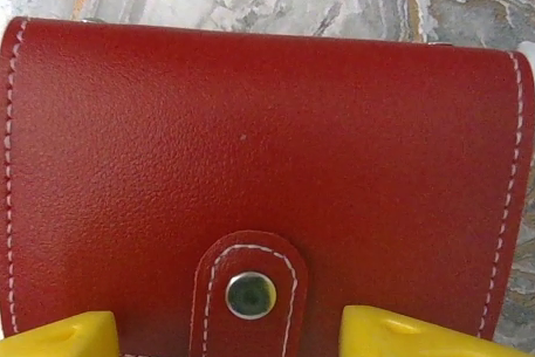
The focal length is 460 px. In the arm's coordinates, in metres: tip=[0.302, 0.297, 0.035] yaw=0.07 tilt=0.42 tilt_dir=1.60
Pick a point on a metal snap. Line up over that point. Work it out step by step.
Metal snap: pixel (251, 296)
Spot straight below the gripper: (229, 329)
Error right in the picture ≈ 0.005 m
Error up in the picture ≈ 0.009 m
Picture right, in the arm's axes = (cos(yaw), sin(yaw)) = (cos(0.07), sin(0.07)) = (0.998, 0.070)
Picture up, in the arm's axes = (-sin(yaw), cos(yaw)) = (-0.070, 0.998)
Move = error right · picture right + error up · picture up = 0.005 · (0.998, 0.070) + 0.009 · (-0.070, 0.998) = (0.004, 0.009) m
Target = tip + move = (0.302, 0.297) + (0.004, 0.009) = (0.306, 0.306) m
Length of the move = √(0.004² + 0.009²) = 0.010 m
Already lined up (within 0.02 m)? 0.010 < 0.02, so yes
